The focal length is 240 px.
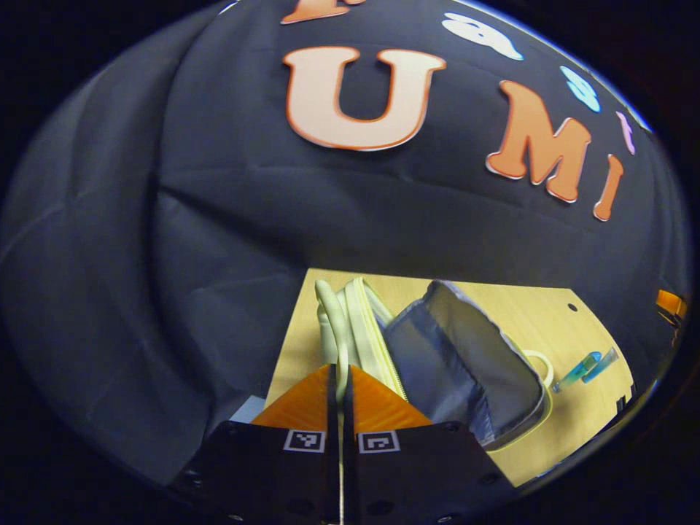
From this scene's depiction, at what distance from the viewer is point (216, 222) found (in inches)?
21.21

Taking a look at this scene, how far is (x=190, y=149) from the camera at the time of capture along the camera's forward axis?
0.41 meters

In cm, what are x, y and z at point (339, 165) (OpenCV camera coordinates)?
(-2.2, -24.1, 47.2)

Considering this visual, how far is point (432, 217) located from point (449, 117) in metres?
0.28

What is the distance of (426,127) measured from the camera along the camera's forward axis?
1.290 feet

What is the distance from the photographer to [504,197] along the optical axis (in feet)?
1.58

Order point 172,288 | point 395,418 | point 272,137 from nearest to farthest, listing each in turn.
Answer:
point 395,418
point 272,137
point 172,288

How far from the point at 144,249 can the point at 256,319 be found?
1.396 feet

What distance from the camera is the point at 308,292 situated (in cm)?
57.9

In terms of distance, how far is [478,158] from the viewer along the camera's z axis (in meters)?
0.42

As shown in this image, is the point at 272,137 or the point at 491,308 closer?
the point at 272,137

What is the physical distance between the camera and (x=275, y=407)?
0.235ft

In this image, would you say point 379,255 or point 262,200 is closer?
point 262,200

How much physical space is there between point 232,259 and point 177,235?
178 mm

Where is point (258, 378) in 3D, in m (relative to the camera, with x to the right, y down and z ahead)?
(-0.364, 0.530, 0.777)

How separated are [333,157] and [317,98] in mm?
162

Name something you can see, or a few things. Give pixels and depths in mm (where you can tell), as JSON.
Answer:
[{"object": "wooden table", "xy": [532, 313], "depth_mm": 567}, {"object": "small pale suitcase", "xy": [459, 364]}]

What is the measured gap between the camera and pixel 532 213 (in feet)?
1.61
